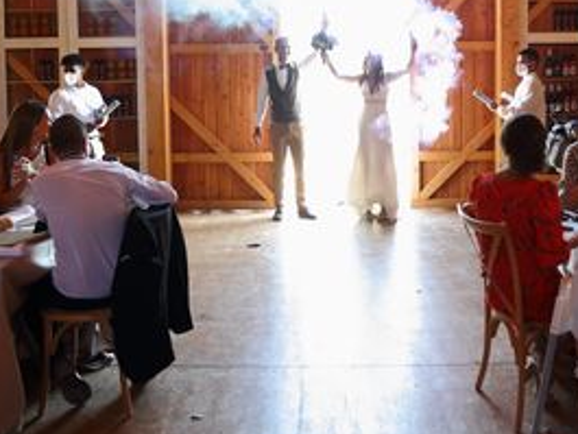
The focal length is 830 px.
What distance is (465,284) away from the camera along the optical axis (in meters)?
6.11

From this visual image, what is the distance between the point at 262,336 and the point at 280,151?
160 inches

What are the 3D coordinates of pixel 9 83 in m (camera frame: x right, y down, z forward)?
(-3.21, -1.55, 9.61)

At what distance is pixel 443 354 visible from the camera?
4709mm

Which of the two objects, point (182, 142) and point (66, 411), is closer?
point (66, 411)

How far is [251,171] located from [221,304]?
13.5 ft

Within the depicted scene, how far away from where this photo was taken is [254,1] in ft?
30.7

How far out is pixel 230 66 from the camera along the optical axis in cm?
954

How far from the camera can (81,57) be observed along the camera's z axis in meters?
8.86

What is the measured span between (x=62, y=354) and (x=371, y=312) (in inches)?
77.7

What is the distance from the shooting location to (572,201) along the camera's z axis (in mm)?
4339

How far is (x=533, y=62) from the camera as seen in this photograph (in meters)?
7.95

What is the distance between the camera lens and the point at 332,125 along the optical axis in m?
12.8

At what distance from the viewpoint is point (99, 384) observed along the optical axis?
446 cm

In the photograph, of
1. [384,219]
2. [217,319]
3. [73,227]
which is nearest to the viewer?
[73,227]

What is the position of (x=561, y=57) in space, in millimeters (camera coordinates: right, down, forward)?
(3101, -1807, 9179)

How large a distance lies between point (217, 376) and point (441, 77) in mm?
5873

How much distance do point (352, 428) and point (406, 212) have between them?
556 centimetres

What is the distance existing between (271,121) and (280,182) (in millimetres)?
662

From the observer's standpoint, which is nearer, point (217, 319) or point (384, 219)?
point (217, 319)

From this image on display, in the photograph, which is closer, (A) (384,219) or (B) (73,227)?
(B) (73,227)

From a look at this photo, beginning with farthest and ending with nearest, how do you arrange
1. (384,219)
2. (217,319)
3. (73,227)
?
1. (384,219)
2. (217,319)
3. (73,227)

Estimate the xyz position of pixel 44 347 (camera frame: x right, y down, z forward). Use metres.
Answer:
(-1.10, 0.58, 3.93)
